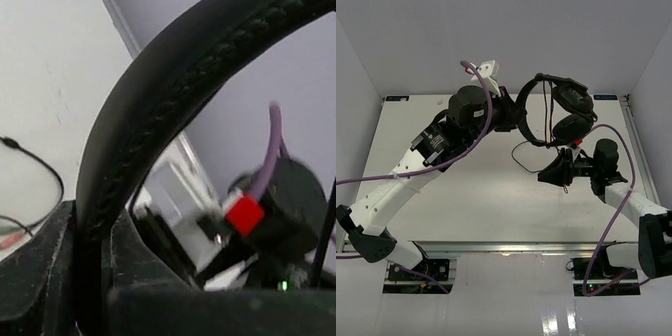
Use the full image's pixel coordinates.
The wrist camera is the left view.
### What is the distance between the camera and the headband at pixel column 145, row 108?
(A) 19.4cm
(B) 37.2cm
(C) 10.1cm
C

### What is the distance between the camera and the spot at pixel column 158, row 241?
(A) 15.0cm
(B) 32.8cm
B

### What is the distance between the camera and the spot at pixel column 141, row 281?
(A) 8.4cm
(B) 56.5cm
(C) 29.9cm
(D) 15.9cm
A

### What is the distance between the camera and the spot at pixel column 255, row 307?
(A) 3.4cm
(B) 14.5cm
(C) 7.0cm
A

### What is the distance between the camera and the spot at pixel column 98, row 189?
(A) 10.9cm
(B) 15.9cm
A

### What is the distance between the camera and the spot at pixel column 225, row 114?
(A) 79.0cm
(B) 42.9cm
A

